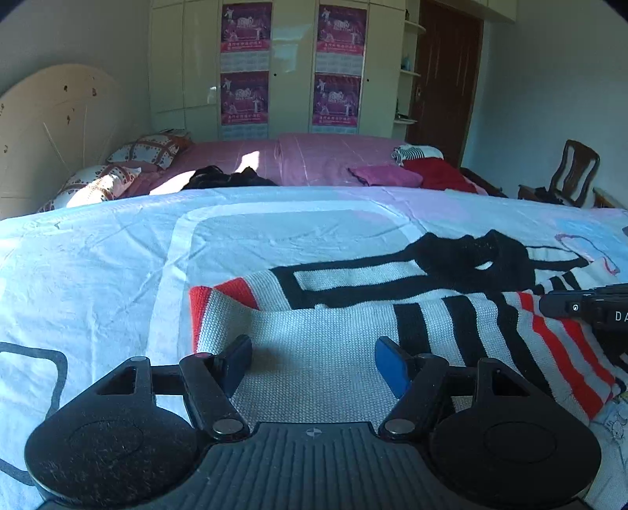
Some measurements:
Estimate the depth separation of the spot at (x=305, y=93) relative to the spot at (x=479, y=240). In feet, please.
around 6 feet

What's the distance to the spot at (x=396, y=83) from the camera position? In feet, please.
around 7 feet

Length of the straight line joining the spot at (x=559, y=251) and the spot at (x=305, y=93)? In feet, please.
around 8 feet

Say which is nearer to the lens: the spot at (x=559, y=251) or the spot at (x=387, y=146).
the spot at (x=559, y=251)

From the camera, how far is the spot at (x=301, y=22)? In feet, please.
around 5 feet

Say whether the spot at (x=77, y=263) is located less than 0.5 feet from the camera that shot this.
no

